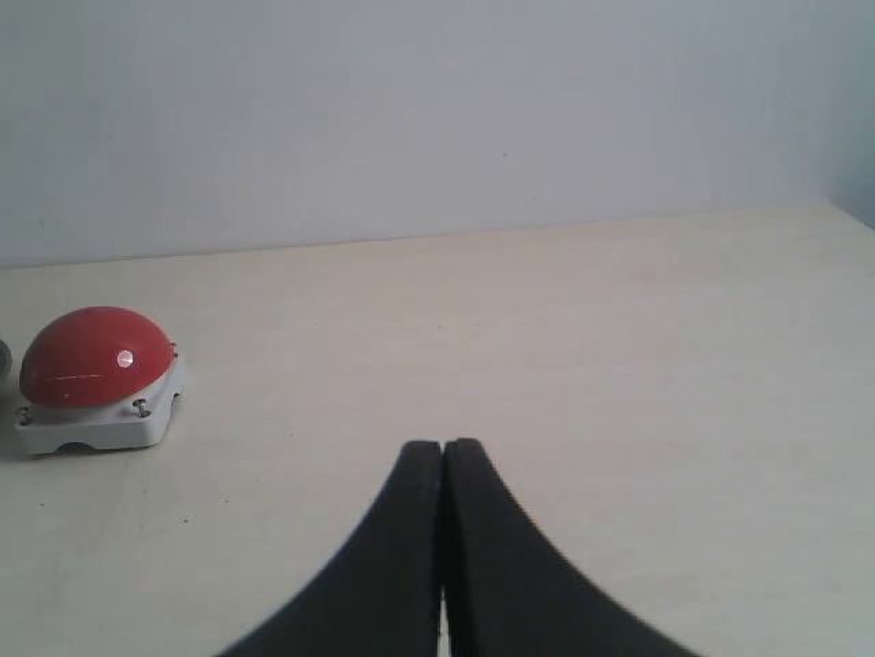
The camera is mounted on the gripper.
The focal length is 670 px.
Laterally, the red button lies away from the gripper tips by 0.206 m left.
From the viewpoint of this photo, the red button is 0.419 m away.
